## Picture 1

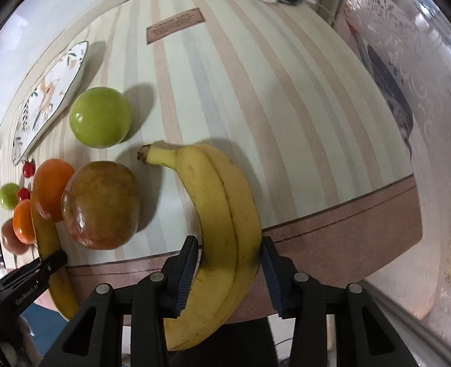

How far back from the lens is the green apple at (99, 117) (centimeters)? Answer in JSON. {"value_cm": 10.4}
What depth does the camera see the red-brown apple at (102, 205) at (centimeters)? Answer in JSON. {"value_cm": 9.3}
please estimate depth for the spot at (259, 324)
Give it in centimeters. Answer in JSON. {"value_cm": 11.7}
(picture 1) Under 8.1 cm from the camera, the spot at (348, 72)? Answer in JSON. {"value": false}
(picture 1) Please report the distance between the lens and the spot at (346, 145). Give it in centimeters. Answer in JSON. {"value_cm": 11.7}
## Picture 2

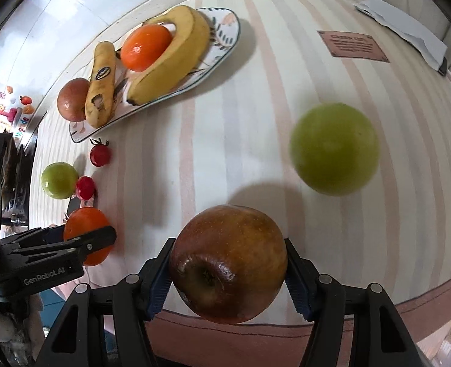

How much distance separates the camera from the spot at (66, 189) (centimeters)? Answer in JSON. {"value_cm": 19.1}
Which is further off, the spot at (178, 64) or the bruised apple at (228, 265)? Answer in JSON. {"value": "spot at (178, 64)"}
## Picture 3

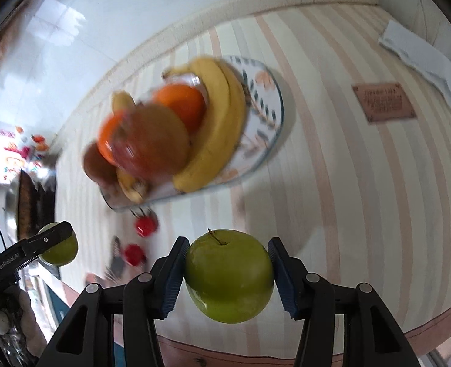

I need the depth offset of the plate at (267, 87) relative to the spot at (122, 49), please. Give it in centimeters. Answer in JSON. {"value_cm": -8.9}
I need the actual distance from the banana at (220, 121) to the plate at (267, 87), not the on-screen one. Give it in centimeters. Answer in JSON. {"value_cm": 6.4}
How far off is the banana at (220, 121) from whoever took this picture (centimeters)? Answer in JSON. {"value_cm": 15.9}
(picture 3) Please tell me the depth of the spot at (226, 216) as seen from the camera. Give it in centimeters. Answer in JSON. {"value_cm": 18.4}
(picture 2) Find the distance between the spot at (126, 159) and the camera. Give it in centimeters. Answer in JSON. {"value_cm": 18.3}
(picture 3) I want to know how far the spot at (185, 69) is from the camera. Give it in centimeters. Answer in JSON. {"value_cm": 19.3}
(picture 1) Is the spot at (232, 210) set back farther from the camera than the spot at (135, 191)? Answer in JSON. {"value": false}
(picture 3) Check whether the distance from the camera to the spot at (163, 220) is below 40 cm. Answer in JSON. {"value": true}
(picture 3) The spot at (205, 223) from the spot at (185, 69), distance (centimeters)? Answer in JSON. {"value_cm": 18.2}
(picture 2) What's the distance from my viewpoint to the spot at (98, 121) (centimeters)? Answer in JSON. {"value_cm": 16.1}
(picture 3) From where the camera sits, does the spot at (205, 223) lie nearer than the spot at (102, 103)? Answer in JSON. {"value": true}
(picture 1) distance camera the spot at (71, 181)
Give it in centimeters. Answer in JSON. {"value_cm": 9.2}
